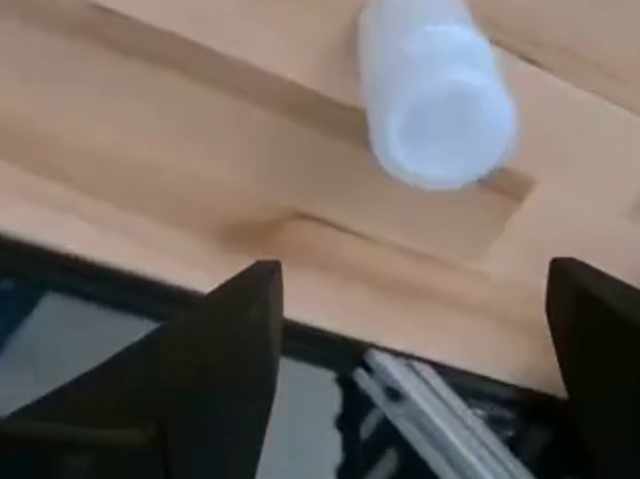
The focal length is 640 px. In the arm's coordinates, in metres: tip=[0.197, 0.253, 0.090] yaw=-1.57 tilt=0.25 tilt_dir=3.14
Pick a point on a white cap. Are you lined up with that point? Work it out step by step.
White cap: at (436, 94)
Where the gripper would land: (416, 169)
Error right in the picture ≈ 0.003 m
Error up in the picture ≈ 0.017 m
Picture right, in the arm's axes = (cos(yaw), sin(yaw)) = (cos(-1.57), sin(-1.57)) = (0.001, -1.000)
Picture up, in the arm's axes = (-sin(yaw), cos(yaw)) = (1.000, 0.001)
Move = error right × picture right + error up × picture up = 0.003 × (0.001, -1.000) + 0.017 × (1.000, 0.001) = (0.017, -0.003) m
Target = tip + move = (0.197, 0.253) + (0.017, -0.003) = (0.214, 0.250) m
Distance to move = √(0.017² + (-0.003)²) = 0.017 m
Lined up (within 0.02 m)? 0.017 < 0.02, so yes
